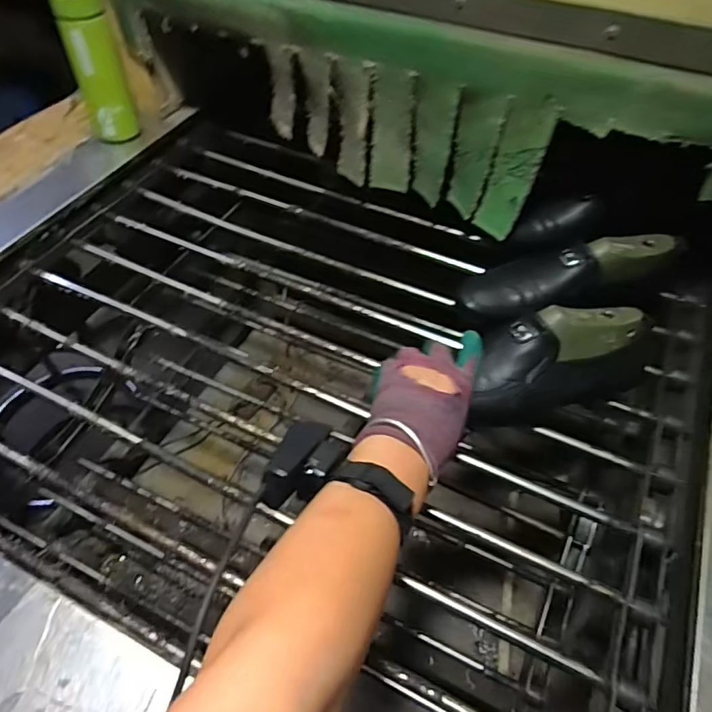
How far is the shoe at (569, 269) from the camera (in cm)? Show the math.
Opposite edges: (458, 301), (682, 246)
Actual size across the line of sight ≈ 26.3 cm
Apparent size = √((682 − 458)² + (301 − 246)²) = 231 px
Focal length ≈ 530 px
Distance from the camera = focal length × actual size / apparent size = 530 × 26.3 / 231 = 60.3 cm
